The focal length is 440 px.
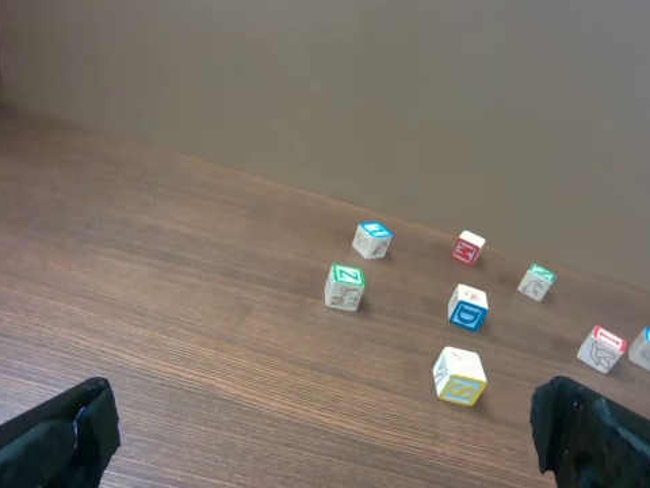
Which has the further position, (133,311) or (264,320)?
(264,320)

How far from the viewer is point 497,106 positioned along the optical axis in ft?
1.793

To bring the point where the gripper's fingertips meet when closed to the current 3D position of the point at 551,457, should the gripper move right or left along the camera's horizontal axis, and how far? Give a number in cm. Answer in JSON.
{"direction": "right", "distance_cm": 4.8}

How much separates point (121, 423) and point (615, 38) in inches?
24.21

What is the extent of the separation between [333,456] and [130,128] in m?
0.545

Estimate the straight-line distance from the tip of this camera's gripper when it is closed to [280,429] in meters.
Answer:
0.210

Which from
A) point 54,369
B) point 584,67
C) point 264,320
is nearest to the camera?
point 54,369

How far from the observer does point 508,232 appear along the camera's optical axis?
618 millimetres

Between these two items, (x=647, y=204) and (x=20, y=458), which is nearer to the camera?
(x=20, y=458)

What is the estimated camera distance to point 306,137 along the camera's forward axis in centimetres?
60.1

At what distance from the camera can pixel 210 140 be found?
24.54 inches

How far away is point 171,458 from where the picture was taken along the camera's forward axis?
25.1 cm

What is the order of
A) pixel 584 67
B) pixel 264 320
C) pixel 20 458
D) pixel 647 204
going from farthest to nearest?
pixel 647 204
pixel 584 67
pixel 264 320
pixel 20 458

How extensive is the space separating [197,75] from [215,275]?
317mm

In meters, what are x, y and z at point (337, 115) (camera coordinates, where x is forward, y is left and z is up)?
(0.581, -0.017, 0.169)

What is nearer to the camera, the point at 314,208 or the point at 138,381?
the point at 138,381

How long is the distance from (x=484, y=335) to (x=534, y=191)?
0.842ft

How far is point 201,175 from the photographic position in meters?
0.588

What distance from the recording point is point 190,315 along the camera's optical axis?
0.355 m

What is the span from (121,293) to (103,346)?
5.9 cm

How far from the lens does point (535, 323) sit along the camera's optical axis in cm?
47.6

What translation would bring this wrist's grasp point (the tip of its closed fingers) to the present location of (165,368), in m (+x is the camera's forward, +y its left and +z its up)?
(0.209, 0.111, -0.051)

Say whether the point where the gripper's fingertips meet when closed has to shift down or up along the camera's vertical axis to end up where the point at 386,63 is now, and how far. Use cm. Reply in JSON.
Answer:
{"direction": "up", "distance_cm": 25.8}

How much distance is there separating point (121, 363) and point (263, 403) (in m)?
0.100

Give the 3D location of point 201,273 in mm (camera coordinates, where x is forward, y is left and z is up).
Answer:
(406, 114, -27)

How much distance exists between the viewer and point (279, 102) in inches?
23.02

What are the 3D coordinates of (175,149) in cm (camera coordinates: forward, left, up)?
(63.7, 21.5, 13.6)
